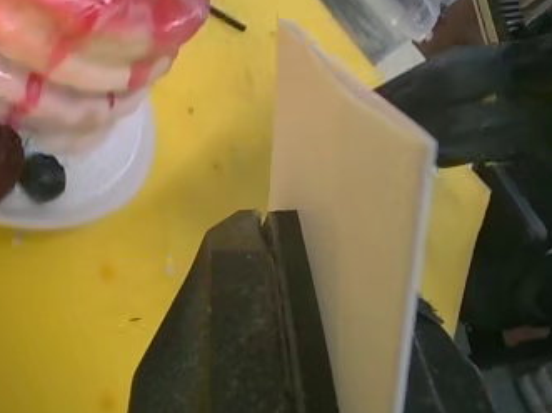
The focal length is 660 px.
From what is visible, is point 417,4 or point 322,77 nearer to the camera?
point 322,77

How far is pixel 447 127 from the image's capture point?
0.182 meters

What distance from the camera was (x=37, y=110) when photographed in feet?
0.545

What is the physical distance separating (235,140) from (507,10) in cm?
12.4

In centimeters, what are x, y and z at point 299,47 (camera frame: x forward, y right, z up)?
(8.1, 0.3, 2.0)

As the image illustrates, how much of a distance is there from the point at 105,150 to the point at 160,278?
0.045 meters

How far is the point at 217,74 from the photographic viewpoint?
313 millimetres

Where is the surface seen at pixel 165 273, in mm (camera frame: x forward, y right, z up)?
(216, -36, -22)

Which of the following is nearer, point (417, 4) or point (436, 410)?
point (436, 410)

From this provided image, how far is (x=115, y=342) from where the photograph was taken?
0.187 m

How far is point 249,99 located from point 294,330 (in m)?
0.265

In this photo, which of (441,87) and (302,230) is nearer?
(302,230)

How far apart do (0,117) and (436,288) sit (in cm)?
26.1

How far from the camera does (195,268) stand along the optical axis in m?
0.076

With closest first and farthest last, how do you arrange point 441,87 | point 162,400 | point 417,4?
point 162,400, point 441,87, point 417,4

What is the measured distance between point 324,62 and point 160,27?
107 millimetres

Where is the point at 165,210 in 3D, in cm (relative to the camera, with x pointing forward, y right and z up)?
(23.4, -3.9, -0.2)

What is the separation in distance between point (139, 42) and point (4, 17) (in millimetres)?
33

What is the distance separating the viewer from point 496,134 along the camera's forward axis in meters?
0.186

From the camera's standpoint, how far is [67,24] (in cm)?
14.8

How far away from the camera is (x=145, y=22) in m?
0.162

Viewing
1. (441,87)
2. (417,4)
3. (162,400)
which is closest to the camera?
(162,400)

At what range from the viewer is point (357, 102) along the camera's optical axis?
0.199 feet
